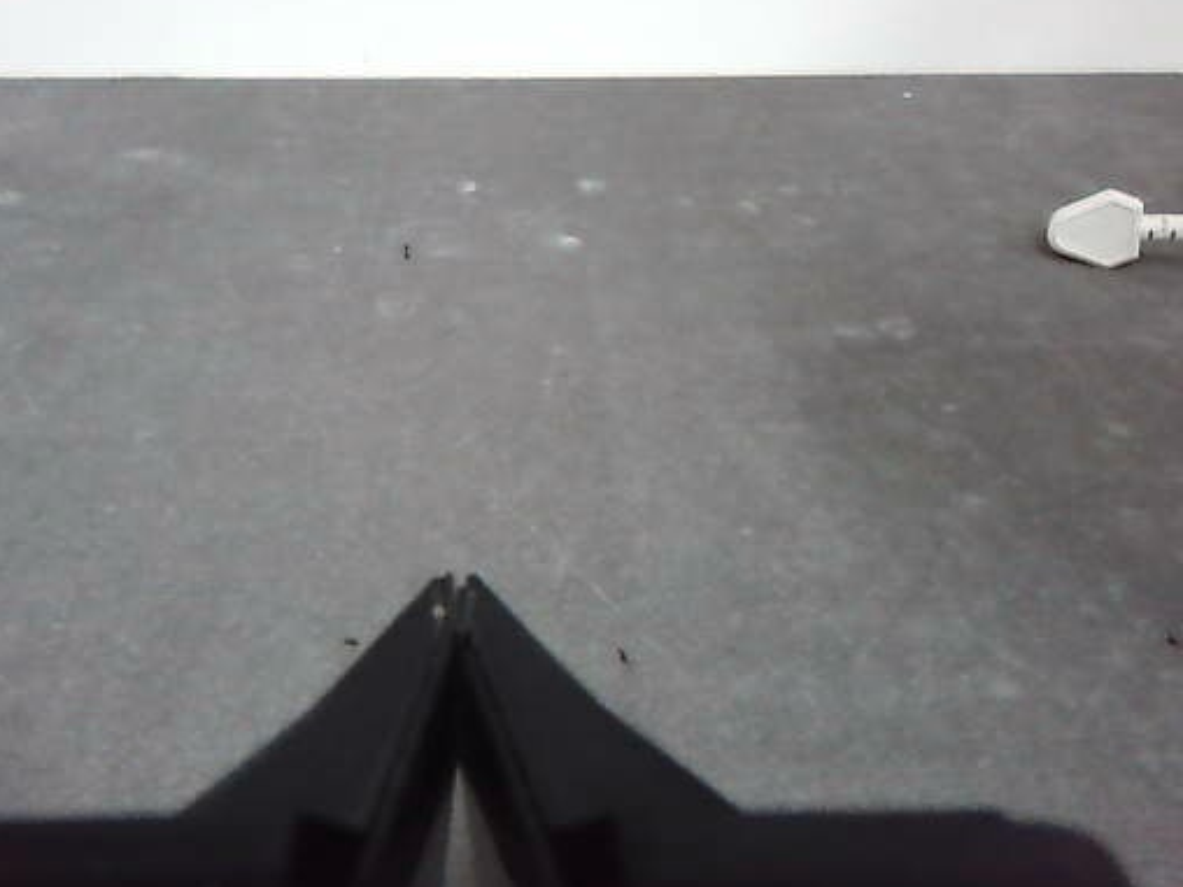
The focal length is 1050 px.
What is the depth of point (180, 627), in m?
0.287
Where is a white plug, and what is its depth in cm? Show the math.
Location: (1102, 229)
Edge pixels: (1113, 189), (1113, 268)
Span in pixels = 268 - 189 = 79 px
Real span ≈ 3.4 cm
Distance = focal length × real span / span in pixels = 1050 × 3.4 / 79 = 45.2 cm
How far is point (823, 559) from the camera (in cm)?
30.8
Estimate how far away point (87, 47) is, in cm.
70.1
